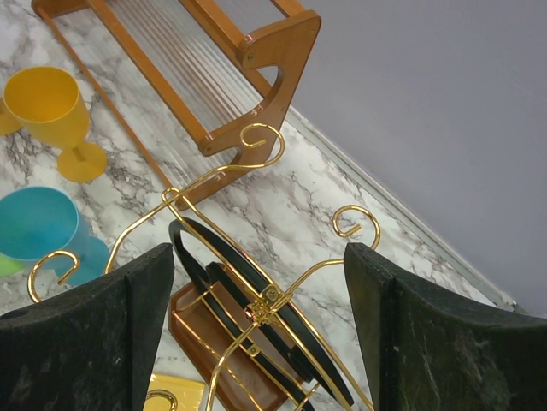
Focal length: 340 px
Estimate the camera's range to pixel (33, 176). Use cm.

52.4 centimetres

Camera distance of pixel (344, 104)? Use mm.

608 millimetres

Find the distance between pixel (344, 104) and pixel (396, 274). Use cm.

55.2 centimetres

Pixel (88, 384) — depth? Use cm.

7.8 centimetres

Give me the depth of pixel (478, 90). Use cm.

44.0 centimetres

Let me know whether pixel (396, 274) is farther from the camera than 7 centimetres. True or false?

True

